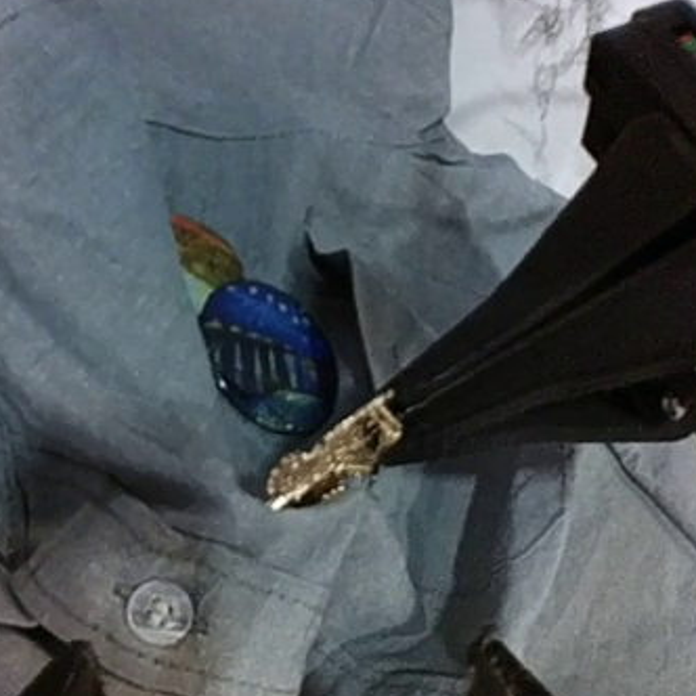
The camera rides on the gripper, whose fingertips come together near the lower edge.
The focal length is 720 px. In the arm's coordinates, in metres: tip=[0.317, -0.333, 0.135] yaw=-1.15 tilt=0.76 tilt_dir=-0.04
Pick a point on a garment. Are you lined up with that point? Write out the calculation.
Garment: at (208, 40)
Spot straight below the gripper: (218, 635)
Gap right in the picture: about 0.017 m
Gap up in the picture: about 0.178 m
Picture right, in the arm's axes = (cos(yaw), sin(yaw)) = (cos(-1.15), sin(-1.15)) = (0.408, -0.913)
Picture up, in the arm's axes = (-sin(yaw), cos(yaw)) = (0.913, 0.408)
Move = gap right * picture right + gap up * picture up = 0.017 * (0.408, -0.913) + 0.178 * (0.913, 0.408) = (0.169, 0.057) m
Goal = tip + move = (0.317, -0.333) + (0.169, 0.057) = (0.486, -0.276) m
Distance to move = sqrt(0.169^2 + 0.057^2) = 0.178 m
Lined up (within 0.02 m)? 0.178 >= 0.02, so no
